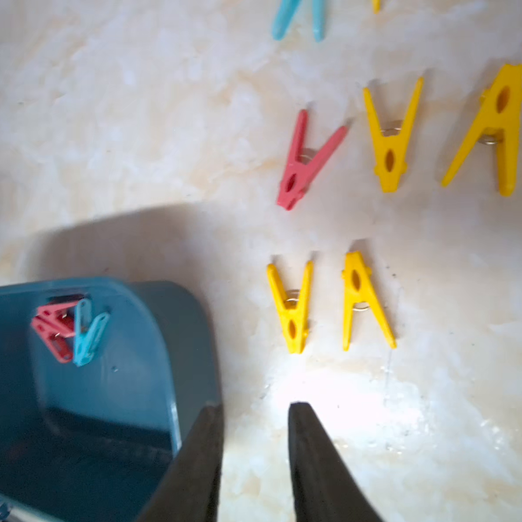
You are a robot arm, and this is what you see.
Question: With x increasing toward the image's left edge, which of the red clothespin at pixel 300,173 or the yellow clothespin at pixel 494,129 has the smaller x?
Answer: the yellow clothespin

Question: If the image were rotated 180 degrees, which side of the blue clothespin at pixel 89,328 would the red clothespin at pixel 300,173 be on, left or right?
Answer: left

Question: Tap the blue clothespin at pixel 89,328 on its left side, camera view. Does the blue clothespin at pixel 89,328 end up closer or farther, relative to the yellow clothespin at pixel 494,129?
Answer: closer

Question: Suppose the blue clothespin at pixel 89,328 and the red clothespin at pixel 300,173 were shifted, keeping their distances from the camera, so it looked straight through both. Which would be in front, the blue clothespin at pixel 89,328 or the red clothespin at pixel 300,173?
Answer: the red clothespin

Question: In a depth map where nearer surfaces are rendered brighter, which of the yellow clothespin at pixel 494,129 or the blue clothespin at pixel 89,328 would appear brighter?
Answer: the yellow clothespin

